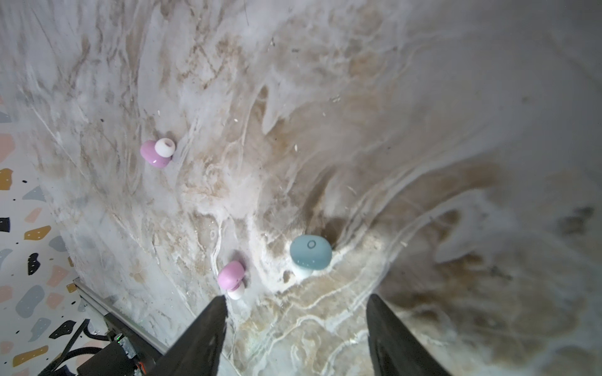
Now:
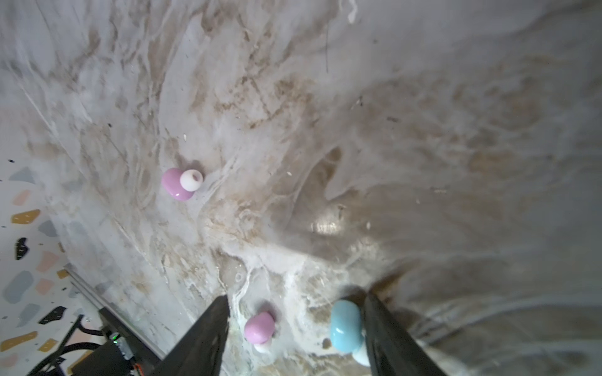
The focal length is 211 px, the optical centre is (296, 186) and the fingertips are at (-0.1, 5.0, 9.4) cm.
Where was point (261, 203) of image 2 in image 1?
[220, 155]
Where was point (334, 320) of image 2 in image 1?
[287, 249]
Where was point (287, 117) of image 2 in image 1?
[227, 71]
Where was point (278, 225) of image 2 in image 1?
[234, 171]
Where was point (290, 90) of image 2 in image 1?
[226, 47]
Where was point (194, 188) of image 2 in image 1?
[168, 154]
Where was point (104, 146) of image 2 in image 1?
[99, 141]
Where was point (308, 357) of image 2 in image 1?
[275, 297]
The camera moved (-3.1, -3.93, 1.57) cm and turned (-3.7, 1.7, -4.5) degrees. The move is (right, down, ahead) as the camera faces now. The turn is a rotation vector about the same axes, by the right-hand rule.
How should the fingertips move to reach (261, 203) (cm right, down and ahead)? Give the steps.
In image 1: (220, 155)
Lens distortion: small
With the camera's turn undone = (220, 155) rotated by (3.7, -1.7, 4.5) degrees = (215, 134)
Disparity in y = 134 - 203 = -69 px
Pixels from centre = 134 - 186 = -52 px
Depth = (focal length * move down - pixels from centre * move ahead) / disparity = (211 * (-3.93) - (-52) * 1.57) / (-69) = (-829.23 - (-81.64)) / (-69) = -747.59 / (-69) = 10.8 cm
Right of the camera = (x - centre x) * depth / focal length = (261 - 296) * 10.8 / 211 = -1.8 cm
Down from the camera = (y - centre y) * depth / focal length = (203 - 186) * 10.8 / 211 = 0.9 cm
From the fingertips = (right, down, depth) - fingertips = (-1.8, 0.9, 10.8) - (-0.1, 5.0, 9.4) = (-1.7, -4.1, 1.4) cm
Would closing now pinch that exact spot? no
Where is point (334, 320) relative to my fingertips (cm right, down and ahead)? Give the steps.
In image 1: (287, 249)
Lens distortion: small
With the camera's turn undone = (287, 249) rotated by (3.7, -1.7, 4.5) degrees = (277, 233)
Disparity in y = 233 - 320 = -87 px
Pixels from centre = 233 - 186 = 47 px
Depth = (focal length * move down - pixels from centre * move ahead) / disparity = (211 * (-3.93) - 47 * 1.57) / (-87) = (-829.23 - 73.79) / (-87) = -903.02 / (-87) = 10.4 cm
Right of the camera ≈ 1.8 cm
Down from the camera ≈ 6.2 cm
From the fingertips = (right, down, depth) - fingertips = (1.8, 6.2, 10.4) - (-0.1, 5.0, 9.4) = (1.9, 1.2, 1.0) cm
Would closing now pinch that exact spot? maybe
